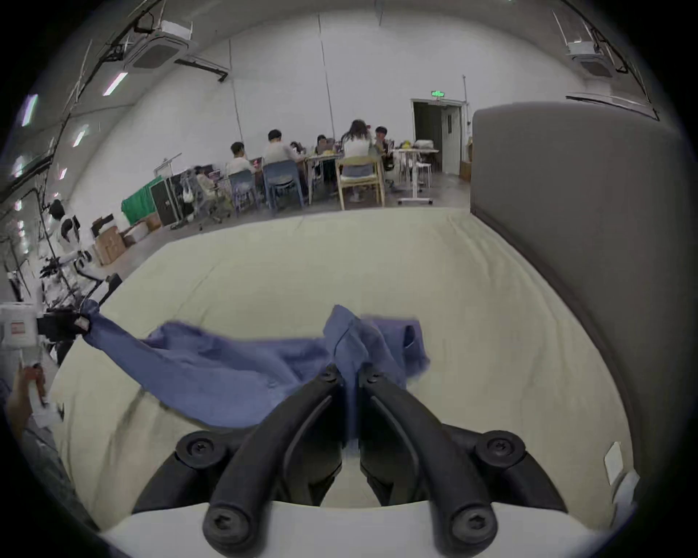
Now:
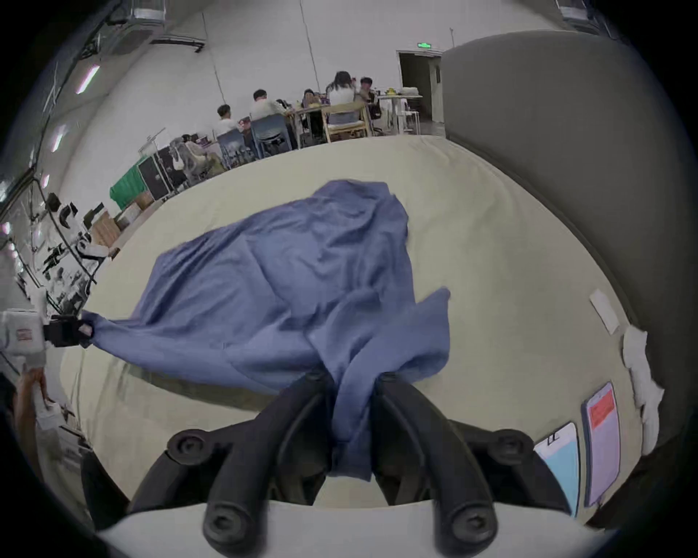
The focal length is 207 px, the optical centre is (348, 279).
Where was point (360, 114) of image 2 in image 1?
[374, 167]
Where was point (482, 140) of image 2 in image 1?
[520, 229]
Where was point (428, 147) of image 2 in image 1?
[458, 235]
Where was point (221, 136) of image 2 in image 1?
[233, 175]
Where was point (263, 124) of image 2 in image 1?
[275, 169]
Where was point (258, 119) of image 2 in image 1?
[270, 163]
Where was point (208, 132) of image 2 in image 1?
[222, 166]
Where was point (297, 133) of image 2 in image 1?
[309, 178]
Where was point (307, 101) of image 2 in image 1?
[321, 148]
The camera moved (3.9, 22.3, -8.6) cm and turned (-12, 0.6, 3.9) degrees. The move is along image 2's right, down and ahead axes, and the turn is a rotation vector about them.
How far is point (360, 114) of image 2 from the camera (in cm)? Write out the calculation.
In image 1: (374, 167)
Lens distortion: too large to triangulate
Depth ~ 208.2 cm
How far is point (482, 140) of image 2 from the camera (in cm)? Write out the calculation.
In image 1: (520, 229)
Lens distortion: too large to triangulate
Depth ~ 56.7 cm
